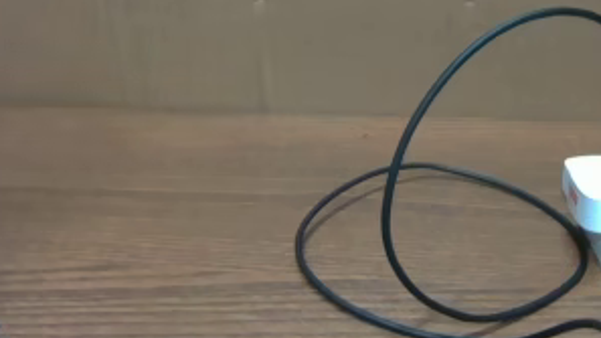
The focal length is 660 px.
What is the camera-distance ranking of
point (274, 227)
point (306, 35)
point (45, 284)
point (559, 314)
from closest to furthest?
point (559, 314) < point (45, 284) < point (274, 227) < point (306, 35)

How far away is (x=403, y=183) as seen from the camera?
1.667ft

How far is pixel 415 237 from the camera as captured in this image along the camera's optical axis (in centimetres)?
44.0

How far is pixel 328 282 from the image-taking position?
408mm

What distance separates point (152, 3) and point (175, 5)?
0.071ft

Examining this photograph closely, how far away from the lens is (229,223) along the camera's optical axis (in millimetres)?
474

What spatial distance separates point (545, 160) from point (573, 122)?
0.084m

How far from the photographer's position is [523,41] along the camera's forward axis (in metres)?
0.563

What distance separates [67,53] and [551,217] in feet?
1.590

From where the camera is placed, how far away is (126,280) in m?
0.426

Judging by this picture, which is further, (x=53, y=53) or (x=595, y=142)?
(x=53, y=53)

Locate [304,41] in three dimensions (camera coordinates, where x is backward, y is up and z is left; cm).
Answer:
(-60.7, 11.9, -0.5)

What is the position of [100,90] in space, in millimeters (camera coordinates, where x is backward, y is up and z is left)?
(-682, 81, 201)

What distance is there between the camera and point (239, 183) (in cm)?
52.7

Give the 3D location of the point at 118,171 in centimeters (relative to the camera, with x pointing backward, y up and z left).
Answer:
(-56.0, -0.1, 14.9)

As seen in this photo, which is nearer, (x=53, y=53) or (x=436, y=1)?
(x=436, y=1)

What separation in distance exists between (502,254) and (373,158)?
159mm

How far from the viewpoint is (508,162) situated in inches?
20.56

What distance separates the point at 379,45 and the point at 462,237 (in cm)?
22.7

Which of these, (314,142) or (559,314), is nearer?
(559,314)

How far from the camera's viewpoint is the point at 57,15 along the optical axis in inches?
25.64

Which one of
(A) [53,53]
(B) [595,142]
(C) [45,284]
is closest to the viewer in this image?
(C) [45,284]

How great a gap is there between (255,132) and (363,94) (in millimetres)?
108
